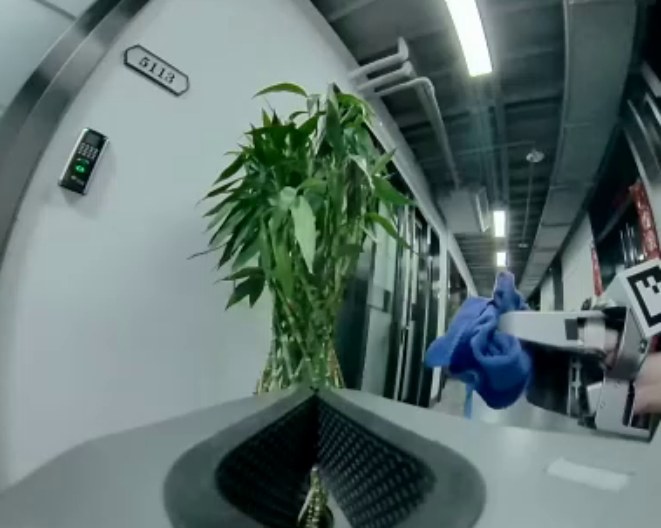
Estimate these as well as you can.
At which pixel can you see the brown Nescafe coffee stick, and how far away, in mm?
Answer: No brown Nescafe coffee stick in view, so I can't say.
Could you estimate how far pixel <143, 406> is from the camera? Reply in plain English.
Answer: The camera is separated from pixel <143, 406> by 638 millimeters.
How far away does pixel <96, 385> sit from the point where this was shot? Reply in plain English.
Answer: The picture puts pixel <96, 385> at a depth of 534 millimeters.
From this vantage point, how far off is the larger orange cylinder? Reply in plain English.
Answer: This image doesn't seem to have a larger orange cylinder in it.
